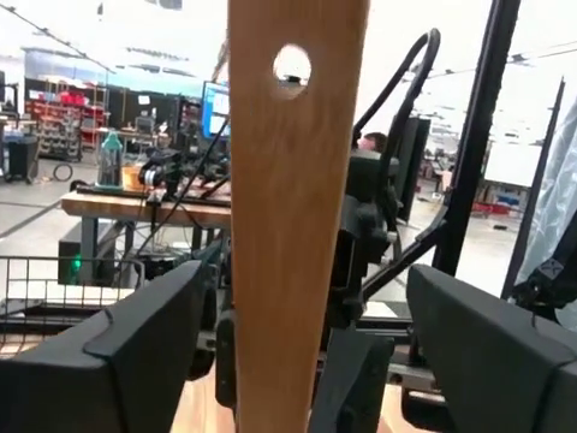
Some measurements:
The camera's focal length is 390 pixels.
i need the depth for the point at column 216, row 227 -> It's roughly 64.9 inches from the lens.
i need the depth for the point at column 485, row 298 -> It's roughly 3.2 inches from the lens.
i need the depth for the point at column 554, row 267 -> It's roughly 28.8 inches from the lens.
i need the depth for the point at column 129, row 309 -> It's roughly 3.0 inches from the lens.
